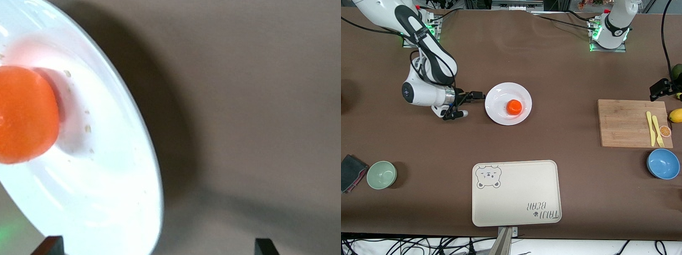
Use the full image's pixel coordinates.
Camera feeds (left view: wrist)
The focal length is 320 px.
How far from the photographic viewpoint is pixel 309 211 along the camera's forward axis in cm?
16.7

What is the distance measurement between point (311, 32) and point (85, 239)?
0.770ft

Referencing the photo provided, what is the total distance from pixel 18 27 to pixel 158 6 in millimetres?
108

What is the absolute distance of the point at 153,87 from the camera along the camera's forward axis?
0.658ft

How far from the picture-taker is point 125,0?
188 millimetres

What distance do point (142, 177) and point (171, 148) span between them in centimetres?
2.6

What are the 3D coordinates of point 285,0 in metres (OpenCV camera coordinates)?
(0.049, -0.055, 0.137)

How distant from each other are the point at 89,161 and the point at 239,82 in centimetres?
14.5

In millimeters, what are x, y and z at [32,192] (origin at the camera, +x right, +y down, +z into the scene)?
(-130, 62, 311)

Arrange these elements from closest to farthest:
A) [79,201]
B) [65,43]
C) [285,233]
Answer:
[285,233] → [65,43] → [79,201]

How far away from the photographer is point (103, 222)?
0.852ft

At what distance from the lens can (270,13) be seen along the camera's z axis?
14.2 cm

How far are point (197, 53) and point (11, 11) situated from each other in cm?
12.9

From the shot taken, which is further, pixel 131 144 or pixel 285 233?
pixel 131 144

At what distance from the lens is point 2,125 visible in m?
0.21

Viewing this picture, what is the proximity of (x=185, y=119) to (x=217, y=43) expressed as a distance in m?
0.05

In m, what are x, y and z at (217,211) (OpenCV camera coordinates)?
(0.031, 0.055, 0.207)

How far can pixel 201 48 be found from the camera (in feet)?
0.56

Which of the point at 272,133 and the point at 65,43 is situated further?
the point at 65,43

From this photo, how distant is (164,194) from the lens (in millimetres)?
232

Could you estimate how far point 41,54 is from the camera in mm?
235

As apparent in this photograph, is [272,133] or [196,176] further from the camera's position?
[196,176]

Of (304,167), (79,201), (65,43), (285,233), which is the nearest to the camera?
(304,167)
